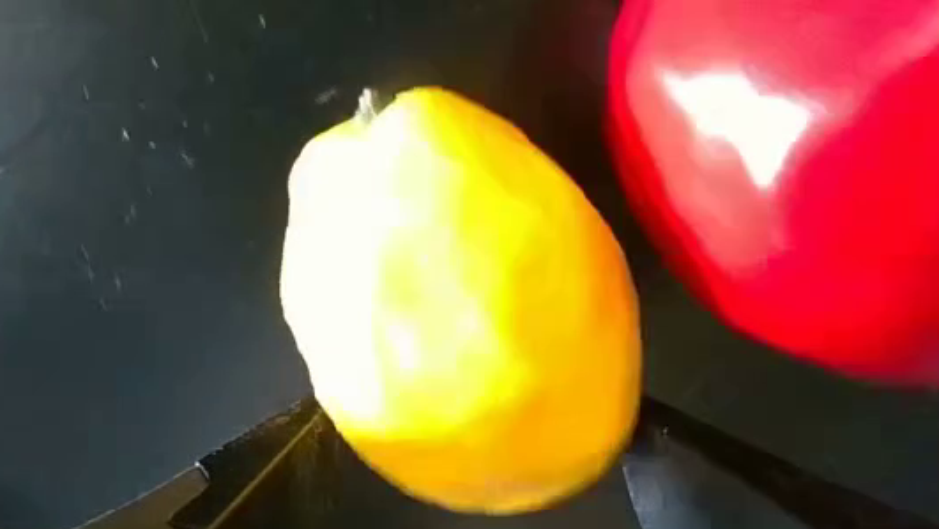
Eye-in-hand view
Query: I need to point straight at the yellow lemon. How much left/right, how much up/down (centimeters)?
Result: 0.7 centimeters to the left, then 3.4 centimeters up.
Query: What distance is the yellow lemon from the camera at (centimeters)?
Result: Approx. 7.4 centimeters.
